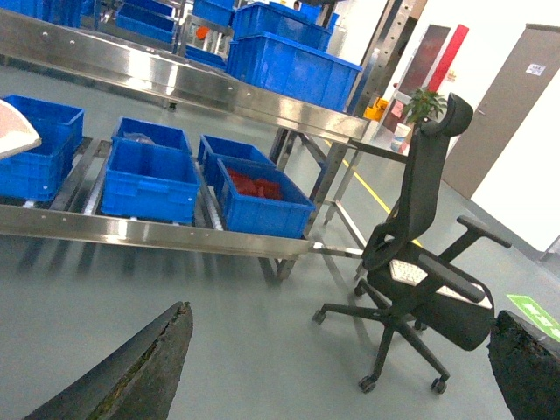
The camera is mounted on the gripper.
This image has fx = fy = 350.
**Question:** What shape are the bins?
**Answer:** rectangular, box-like

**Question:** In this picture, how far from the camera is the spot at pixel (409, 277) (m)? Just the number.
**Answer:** 1.421

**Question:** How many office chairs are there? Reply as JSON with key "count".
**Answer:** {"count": 1}

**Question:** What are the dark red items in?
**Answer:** a blue bin

